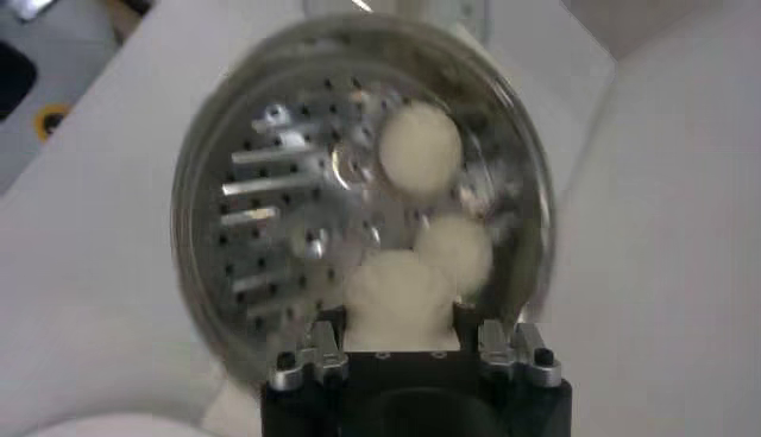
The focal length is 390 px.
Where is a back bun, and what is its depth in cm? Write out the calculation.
Position in the image: (456, 252)
Endpoints: (431, 219), (486, 278)
Size in the image = sqrt((486 - 431)^2 + (278 - 219)^2) = 81 px
Actual size ≈ 7.1 cm
Depth = focal length * actual size / size in the image = 390 * 7.1 / 81 = 34.2 cm
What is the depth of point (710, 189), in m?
0.451
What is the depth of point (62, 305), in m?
0.381
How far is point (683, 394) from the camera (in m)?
0.375
